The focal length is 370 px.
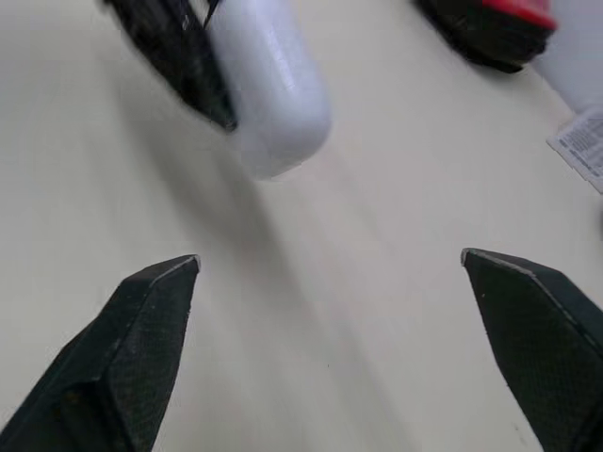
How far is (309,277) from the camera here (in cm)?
22.3

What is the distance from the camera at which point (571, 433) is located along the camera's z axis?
0.205 ft

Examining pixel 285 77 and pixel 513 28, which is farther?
pixel 513 28

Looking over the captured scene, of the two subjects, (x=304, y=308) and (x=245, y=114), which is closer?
(x=245, y=114)

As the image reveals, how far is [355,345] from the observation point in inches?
8.29

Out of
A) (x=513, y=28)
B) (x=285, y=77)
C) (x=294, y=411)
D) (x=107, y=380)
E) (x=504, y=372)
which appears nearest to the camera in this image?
(x=107, y=380)

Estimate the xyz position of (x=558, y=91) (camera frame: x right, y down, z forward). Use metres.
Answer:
(0.371, -0.196, 0.523)

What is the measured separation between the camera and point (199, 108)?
0.14m

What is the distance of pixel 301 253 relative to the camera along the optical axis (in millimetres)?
229

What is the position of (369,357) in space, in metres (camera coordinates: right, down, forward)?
(0.039, 0.075, 0.209)

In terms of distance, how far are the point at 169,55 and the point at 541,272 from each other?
0.428 feet

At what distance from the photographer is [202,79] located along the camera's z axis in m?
0.13

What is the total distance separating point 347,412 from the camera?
188 mm

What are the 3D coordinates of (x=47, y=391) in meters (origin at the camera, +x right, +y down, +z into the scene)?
(-0.039, 0.025, 0.056)

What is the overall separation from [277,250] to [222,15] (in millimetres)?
134

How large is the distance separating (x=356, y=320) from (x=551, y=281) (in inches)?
6.09

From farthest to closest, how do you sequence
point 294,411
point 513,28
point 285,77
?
point 513,28 → point 294,411 → point 285,77

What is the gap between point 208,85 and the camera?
0.13m

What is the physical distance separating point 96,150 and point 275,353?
0.15m

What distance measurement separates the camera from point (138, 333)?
0.07 meters

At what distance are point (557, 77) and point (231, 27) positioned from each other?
0.58 meters

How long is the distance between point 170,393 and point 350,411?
137 millimetres

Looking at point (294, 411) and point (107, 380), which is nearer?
point (107, 380)
